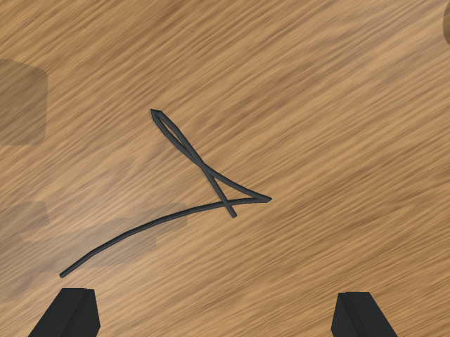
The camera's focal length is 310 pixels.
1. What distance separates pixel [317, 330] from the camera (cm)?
24.9
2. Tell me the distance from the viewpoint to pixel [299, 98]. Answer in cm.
18.4
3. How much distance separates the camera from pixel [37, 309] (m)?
0.233
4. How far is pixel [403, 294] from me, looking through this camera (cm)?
23.9
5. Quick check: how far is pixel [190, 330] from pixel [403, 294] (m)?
0.169
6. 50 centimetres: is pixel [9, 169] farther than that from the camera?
No.
